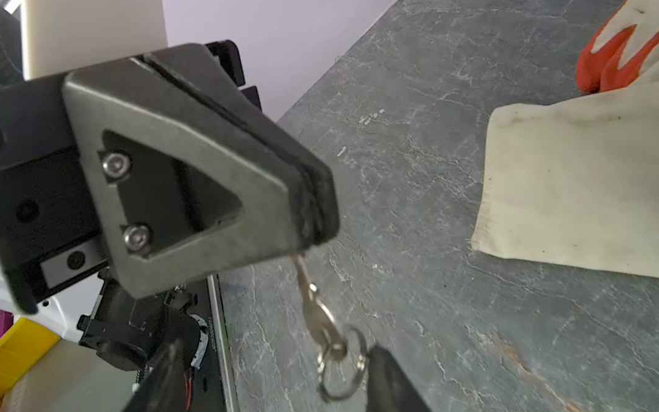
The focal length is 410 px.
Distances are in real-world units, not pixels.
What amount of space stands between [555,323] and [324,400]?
0.185 metres

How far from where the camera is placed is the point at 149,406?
0.080 meters

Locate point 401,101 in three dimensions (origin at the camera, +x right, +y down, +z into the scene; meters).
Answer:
(0.085, -0.123, 0.510)

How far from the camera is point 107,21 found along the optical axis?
4.49 inches

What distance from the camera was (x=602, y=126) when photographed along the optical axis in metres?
0.335

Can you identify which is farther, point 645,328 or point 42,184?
point 645,328

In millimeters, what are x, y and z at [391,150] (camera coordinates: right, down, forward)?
(69, -62, 482)

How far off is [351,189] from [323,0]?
0.314m

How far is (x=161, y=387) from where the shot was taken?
3.40 inches

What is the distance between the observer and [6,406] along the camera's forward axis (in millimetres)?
746

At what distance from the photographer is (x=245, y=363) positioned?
0.468 m

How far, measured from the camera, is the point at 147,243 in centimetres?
11.8

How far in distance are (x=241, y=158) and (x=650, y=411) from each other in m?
0.298

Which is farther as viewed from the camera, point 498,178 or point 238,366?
point 238,366

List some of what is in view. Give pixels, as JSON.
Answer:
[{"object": "key ring", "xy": [335, 352]}]

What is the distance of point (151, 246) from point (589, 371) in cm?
29.1

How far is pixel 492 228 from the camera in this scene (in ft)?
1.209

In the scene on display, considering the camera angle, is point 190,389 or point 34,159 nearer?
point 34,159
